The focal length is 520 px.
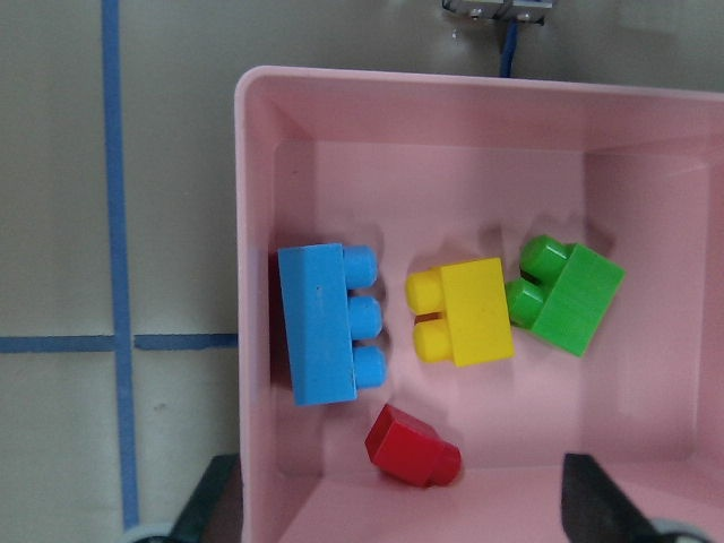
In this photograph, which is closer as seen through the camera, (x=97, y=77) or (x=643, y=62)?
(x=97, y=77)

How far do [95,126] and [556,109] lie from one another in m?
0.271

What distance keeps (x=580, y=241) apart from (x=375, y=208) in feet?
0.474

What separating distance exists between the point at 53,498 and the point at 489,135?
0.358 m

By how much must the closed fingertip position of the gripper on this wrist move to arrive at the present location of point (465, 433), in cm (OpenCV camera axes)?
(5.7, 5.3, 20.1)

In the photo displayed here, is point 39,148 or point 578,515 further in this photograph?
point 39,148

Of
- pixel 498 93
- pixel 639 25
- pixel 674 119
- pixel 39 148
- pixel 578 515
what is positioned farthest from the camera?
pixel 639 25

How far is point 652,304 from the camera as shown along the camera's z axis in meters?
0.369

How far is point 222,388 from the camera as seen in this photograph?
34.2 centimetres

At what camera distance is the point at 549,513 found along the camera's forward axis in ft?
0.388

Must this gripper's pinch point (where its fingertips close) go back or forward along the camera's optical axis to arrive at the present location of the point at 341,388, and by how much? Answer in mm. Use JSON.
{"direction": "forward", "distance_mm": 153}

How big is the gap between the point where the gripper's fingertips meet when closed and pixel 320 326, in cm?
15.7

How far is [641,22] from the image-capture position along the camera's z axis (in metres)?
0.356

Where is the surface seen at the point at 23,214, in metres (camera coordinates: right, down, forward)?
(-0.210, -0.037, 0.322)

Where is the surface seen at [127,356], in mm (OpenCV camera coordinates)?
(-151, 53, 334)

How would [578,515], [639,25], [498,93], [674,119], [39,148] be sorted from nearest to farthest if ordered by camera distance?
[578,515], [498,93], [674,119], [39,148], [639,25]

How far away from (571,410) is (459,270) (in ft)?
0.463

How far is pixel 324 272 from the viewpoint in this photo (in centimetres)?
30.8

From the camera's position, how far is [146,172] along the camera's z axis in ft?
1.078

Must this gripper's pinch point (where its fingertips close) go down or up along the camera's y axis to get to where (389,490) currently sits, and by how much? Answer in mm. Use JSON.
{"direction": "down", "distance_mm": 82}

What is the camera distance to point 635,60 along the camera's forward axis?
14.08 inches

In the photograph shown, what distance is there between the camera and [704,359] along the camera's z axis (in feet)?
1.225

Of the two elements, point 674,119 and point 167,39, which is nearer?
point 674,119

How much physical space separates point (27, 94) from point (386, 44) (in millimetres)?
224

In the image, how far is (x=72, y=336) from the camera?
32.9cm

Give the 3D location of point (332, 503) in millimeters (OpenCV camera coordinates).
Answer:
(-20, 140, 319)

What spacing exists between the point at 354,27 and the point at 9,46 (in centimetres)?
21.0
